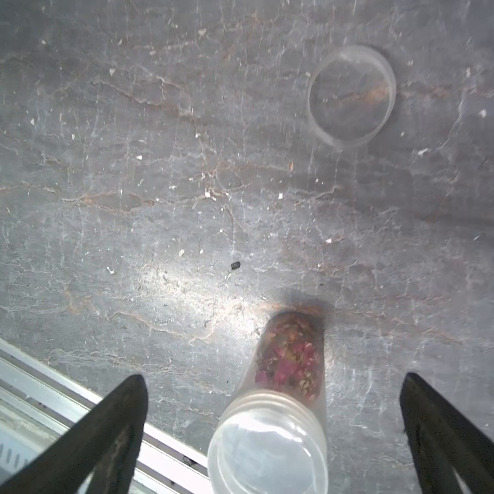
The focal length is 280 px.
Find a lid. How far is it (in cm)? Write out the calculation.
Pixel: (266, 453)
Opposite edges: (210, 441), (325, 441)
Apparent span = 325 - 210 = 115 px
Physical span ~ 5.4 cm
Depth = focal length * physical span / apparent span = 280 * 5.4 / 115 = 13.1 cm
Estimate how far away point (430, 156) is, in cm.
21.1
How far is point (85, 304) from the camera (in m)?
0.27
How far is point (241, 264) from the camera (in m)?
0.24
